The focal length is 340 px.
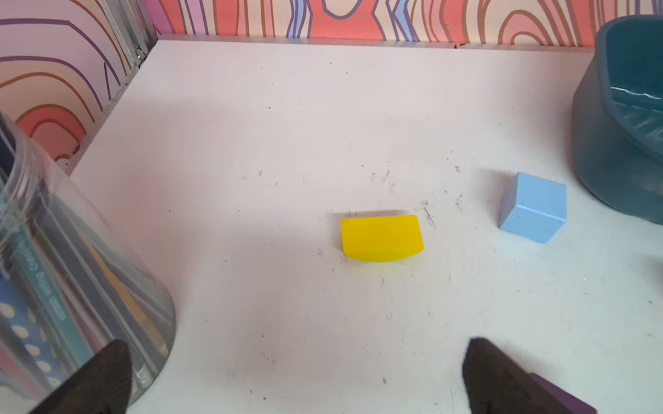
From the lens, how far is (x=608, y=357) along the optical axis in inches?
8.80

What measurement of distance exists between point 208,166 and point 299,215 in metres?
0.09

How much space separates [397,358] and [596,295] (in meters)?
0.13

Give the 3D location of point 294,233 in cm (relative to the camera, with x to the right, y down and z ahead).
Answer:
(-2.8, 1.8, 25.7)

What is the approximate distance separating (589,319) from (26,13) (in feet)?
1.64

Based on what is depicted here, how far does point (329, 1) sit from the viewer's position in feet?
1.27

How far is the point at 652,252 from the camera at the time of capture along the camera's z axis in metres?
0.26

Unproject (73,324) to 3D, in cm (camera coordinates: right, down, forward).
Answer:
(-11.0, 4.7, 14.1)

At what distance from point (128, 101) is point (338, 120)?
21.9cm

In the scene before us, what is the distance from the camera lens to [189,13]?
0.41 meters

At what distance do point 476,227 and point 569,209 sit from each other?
72mm

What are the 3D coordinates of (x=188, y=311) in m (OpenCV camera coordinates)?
(-0.095, 0.064, 0.227)

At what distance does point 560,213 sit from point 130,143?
1.126ft

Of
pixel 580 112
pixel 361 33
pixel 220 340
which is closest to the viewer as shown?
pixel 220 340

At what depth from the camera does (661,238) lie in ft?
0.86

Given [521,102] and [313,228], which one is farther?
[521,102]

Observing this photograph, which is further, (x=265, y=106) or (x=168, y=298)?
(x=265, y=106)

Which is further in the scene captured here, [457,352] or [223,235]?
[223,235]

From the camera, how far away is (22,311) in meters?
0.12

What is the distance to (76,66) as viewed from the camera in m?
0.34

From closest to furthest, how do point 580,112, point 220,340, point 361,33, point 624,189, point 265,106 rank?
point 220,340 < point 624,189 < point 580,112 < point 265,106 < point 361,33

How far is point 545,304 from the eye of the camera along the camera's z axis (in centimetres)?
23.8

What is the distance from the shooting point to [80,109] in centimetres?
35.6
